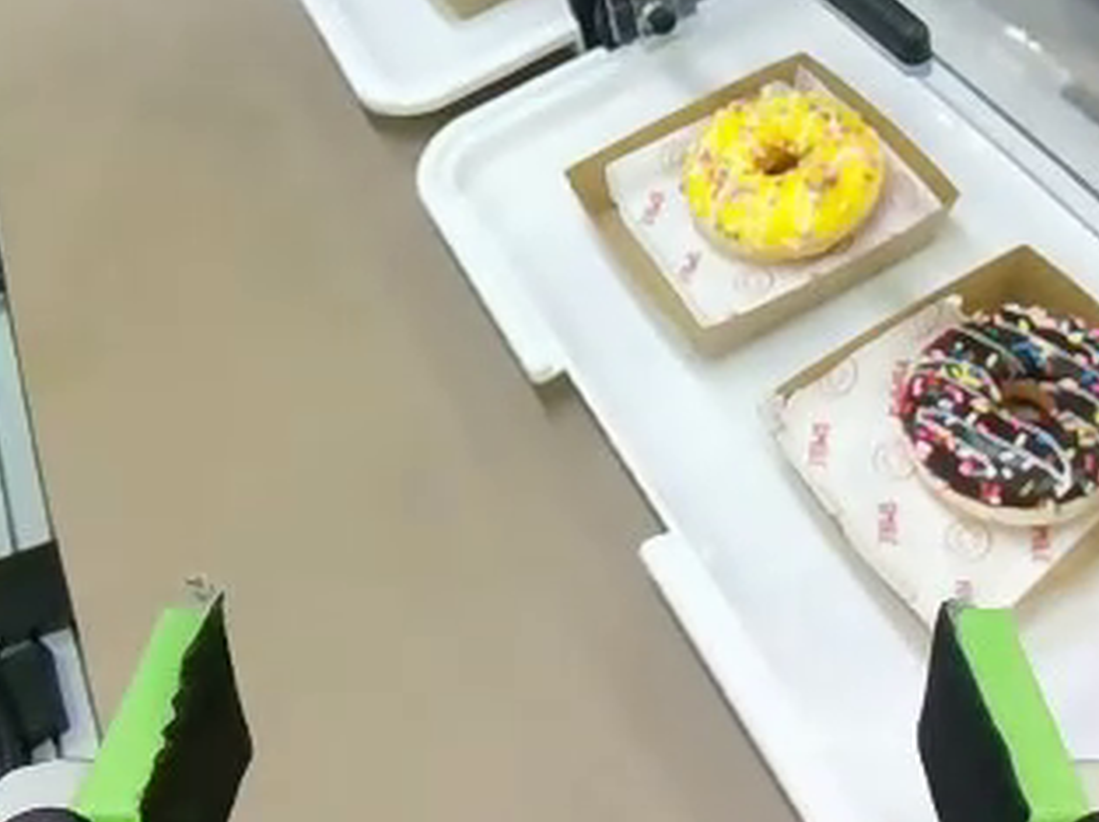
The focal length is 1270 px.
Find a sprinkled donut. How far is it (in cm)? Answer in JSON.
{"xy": [1023, 404], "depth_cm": 46.2}
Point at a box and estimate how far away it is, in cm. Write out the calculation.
Position in the image: (719, 299)
Opposite edges: (626, 273), (897, 126)
Size in the image = √((897 − 626)² + (273 − 126)²) = 308 px
Real size ≈ 14.6 cm
Distance = focal length × real size ÷ size in the image = 1270 × 14.6 ÷ 308 = 60.2 cm
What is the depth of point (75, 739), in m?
0.667
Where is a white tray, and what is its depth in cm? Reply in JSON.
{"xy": [806, 645], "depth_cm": 45.5}
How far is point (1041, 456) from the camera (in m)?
0.437
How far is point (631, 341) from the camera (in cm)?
57.1
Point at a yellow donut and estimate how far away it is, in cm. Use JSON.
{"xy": [782, 173], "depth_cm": 58.5}
